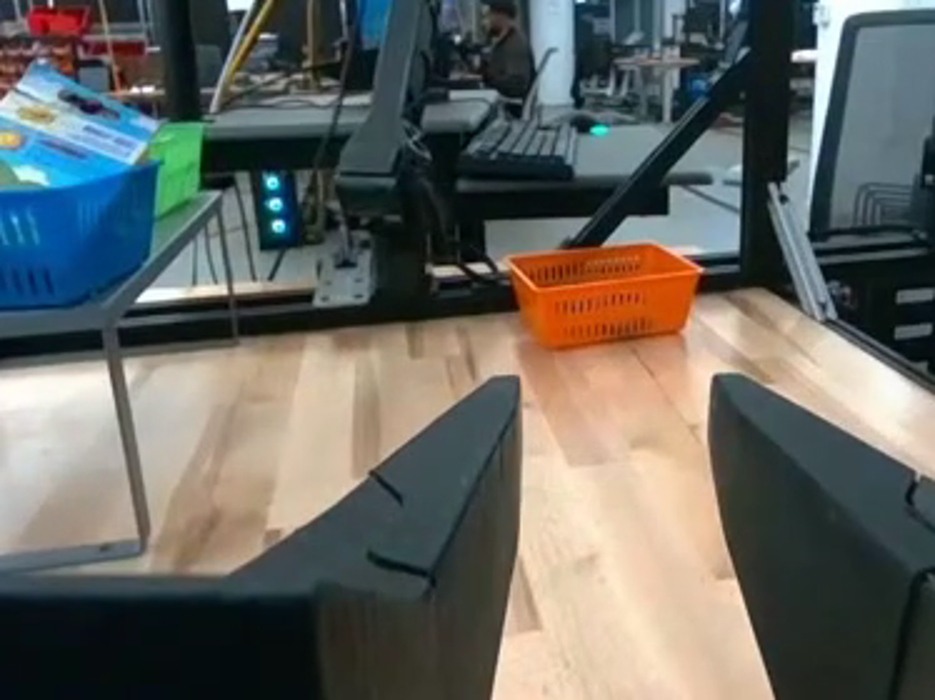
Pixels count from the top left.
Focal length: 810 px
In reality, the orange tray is 15.2cm wide.
